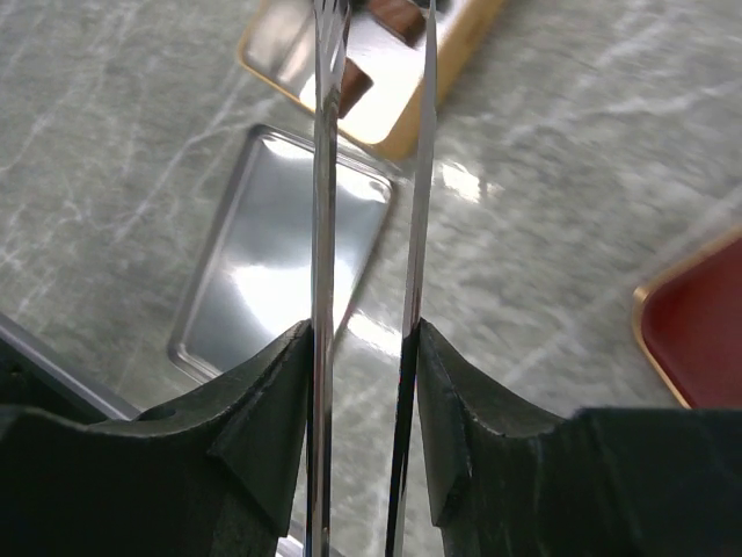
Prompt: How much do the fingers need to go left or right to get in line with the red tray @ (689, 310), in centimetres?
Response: right: 17.9

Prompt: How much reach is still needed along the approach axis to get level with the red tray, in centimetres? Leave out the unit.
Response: 6.8

